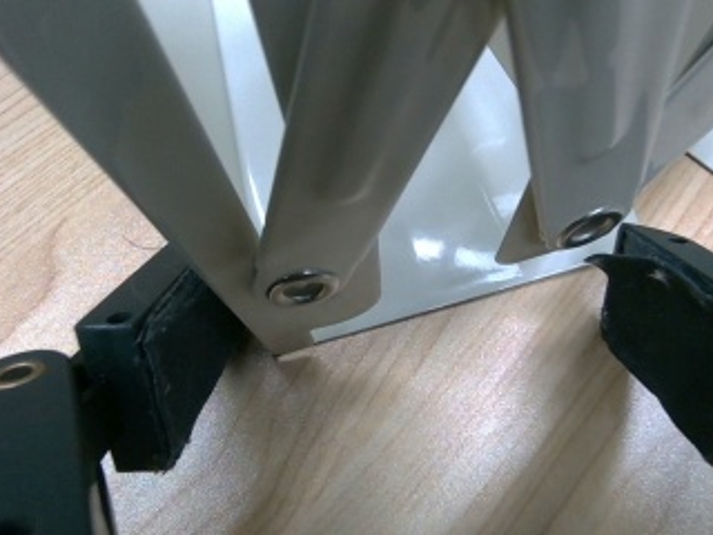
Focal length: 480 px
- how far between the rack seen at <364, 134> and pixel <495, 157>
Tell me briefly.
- ~8.0 centimeters
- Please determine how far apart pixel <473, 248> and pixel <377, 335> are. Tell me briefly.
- Around 2.9 centimeters, point to point.
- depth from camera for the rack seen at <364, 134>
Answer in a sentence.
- It's about 4.4 centimeters away.
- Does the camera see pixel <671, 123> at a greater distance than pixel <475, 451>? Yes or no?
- No
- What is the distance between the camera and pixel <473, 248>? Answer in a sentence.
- That's 10.6 centimeters.
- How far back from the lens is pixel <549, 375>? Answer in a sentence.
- Its depth is about 9.3 centimeters.
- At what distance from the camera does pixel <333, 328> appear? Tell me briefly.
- Close to 10.0 centimeters.
